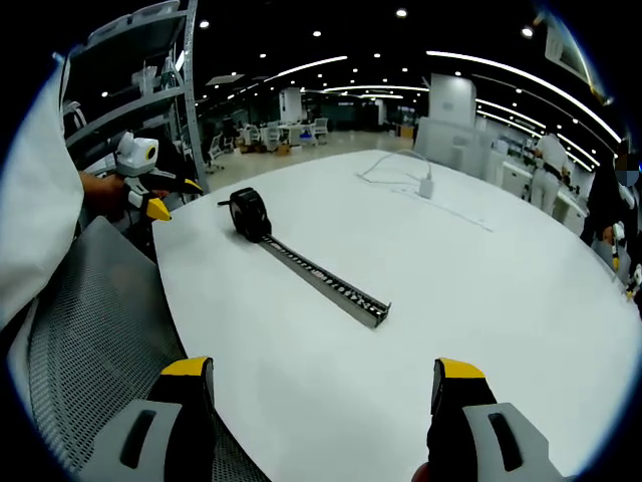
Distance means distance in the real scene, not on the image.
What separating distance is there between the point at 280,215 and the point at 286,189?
15.0 cm

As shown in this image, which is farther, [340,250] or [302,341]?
[340,250]

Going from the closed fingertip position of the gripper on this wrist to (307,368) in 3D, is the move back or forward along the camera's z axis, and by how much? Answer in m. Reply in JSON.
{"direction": "forward", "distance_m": 0.055}

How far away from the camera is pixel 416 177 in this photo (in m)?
0.653

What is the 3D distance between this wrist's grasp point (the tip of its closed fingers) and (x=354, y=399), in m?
0.074

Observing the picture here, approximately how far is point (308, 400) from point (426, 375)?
0.115m

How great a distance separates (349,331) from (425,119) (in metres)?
1.238

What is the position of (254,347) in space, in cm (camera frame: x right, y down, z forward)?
(-7.0, 9.4, 19.5)

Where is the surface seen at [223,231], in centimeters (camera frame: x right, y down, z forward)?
(-19.2, -4.7, 37.8)

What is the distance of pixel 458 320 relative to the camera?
0.212 m

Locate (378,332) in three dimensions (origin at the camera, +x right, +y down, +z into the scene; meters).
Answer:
(0.059, 0.082, 0.210)

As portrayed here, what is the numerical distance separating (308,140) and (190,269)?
167.71 inches

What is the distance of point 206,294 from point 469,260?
0.412 meters

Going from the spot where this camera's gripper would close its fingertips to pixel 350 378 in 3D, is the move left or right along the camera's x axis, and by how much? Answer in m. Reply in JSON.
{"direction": "right", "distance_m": 0.022}

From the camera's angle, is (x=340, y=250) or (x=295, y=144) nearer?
(x=340, y=250)

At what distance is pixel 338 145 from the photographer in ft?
12.923

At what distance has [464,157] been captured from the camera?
0.841 m

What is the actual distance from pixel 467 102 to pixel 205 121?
588.0 centimetres

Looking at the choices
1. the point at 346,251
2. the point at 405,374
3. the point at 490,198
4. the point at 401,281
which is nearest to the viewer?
the point at 405,374

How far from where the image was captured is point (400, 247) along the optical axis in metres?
0.329

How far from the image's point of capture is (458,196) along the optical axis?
0.536 metres

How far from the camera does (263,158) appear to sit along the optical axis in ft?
11.503

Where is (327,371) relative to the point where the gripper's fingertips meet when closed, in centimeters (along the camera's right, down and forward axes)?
(0.0, 4.6, 5.2)

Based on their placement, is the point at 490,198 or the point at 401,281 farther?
the point at 490,198

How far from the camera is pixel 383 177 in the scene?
0.624m

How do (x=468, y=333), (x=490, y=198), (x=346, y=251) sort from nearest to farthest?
1. (x=468, y=333)
2. (x=346, y=251)
3. (x=490, y=198)

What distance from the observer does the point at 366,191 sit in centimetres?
52.0
